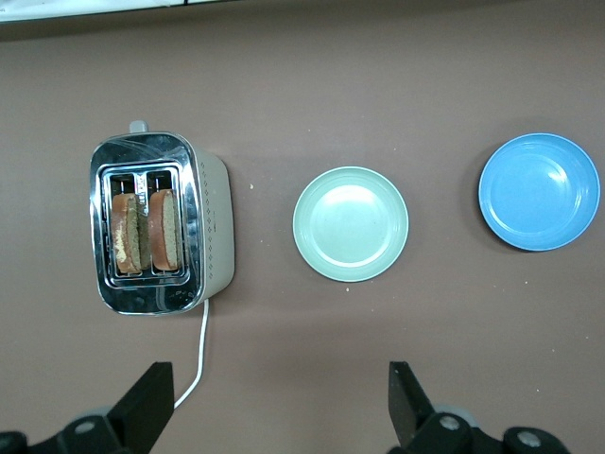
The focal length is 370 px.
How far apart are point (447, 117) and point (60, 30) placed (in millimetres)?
731

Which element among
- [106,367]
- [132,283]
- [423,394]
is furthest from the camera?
[106,367]

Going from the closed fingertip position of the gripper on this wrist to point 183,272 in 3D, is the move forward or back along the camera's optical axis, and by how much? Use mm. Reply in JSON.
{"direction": "forward", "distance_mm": 325}

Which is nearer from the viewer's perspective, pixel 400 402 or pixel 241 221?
pixel 400 402

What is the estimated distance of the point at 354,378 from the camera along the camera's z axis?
25.99 inches

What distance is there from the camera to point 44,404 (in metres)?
0.700

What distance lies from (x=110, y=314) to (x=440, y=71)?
2.458 feet

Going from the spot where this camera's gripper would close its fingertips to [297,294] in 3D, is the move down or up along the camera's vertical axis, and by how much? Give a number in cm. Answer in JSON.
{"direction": "down", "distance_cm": 5.2}

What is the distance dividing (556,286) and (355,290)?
0.348 meters

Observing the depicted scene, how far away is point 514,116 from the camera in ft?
2.070

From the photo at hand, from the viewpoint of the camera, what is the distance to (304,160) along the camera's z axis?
2.154ft

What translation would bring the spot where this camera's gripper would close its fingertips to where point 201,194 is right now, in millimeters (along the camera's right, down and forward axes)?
(-132, -113, 337)

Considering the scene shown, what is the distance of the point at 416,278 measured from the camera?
2.129ft

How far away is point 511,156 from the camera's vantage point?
62.2 cm

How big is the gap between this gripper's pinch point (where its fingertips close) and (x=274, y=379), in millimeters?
549

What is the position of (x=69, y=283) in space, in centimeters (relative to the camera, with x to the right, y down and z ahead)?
(-44.9, 9.9, 69.0)

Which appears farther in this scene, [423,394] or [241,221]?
[241,221]

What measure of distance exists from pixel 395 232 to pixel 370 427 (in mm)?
359

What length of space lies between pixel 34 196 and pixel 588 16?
104.1 centimetres

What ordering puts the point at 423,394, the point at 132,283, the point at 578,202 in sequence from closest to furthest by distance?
the point at 423,394, the point at 132,283, the point at 578,202

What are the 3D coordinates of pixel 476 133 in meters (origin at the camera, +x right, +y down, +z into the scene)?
(0.299, -0.171, 0.636)

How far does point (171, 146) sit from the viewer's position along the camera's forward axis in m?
0.487

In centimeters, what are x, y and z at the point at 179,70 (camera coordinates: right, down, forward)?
(-23.2, -29.5, 66.7)

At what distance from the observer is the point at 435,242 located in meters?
0.645

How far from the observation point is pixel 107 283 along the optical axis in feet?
1.615

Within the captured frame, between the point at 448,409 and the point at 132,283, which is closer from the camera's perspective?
the point at 132,283

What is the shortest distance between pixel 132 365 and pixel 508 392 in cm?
68.8
